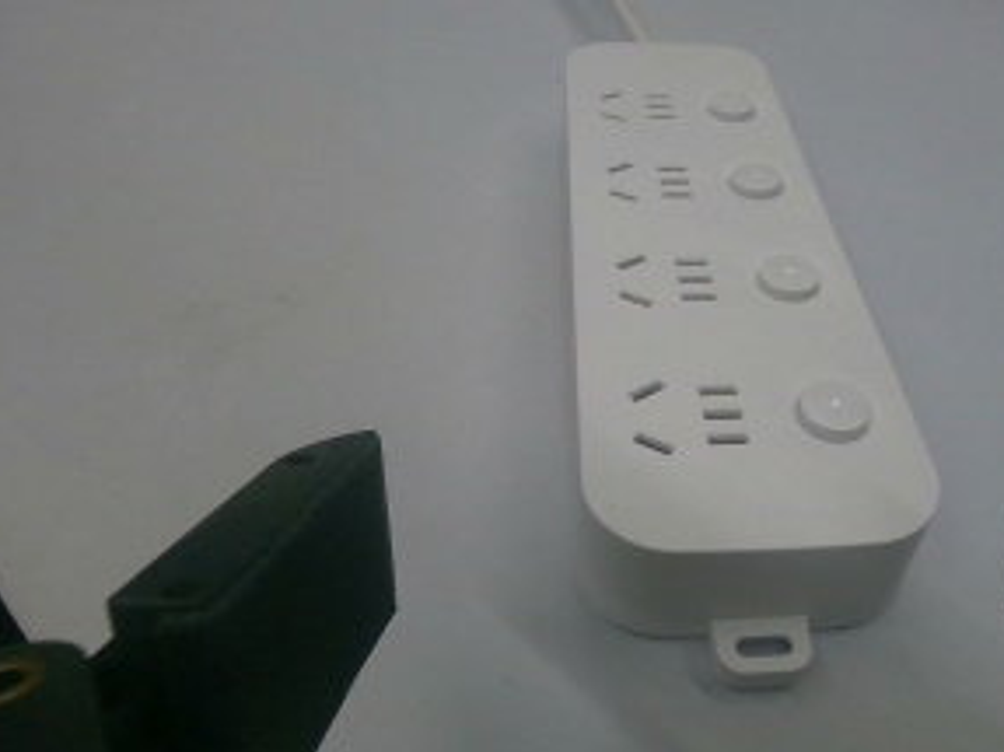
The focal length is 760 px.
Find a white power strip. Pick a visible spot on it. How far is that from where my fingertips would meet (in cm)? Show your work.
Where the fingertips would meet: pixel (678, 463), depth ≈ 11.2 cm
White power strip: pixel (732, 330), depth ≈ 16.5 cm
Forward = object depth - fingertip depth = 16.5 - 11.2 = 5.3 cm
Right of the fingertips ≈ 1.6 cm
Down from the fingertips ≈ -2.6 cm
Straight-line distance = √(forward² + right² + down²) = √(5.3² + 1.6² + (-2.6)²) = 6.1 cm
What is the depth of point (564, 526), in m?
0.167
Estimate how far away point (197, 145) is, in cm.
25.8
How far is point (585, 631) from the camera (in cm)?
15.1
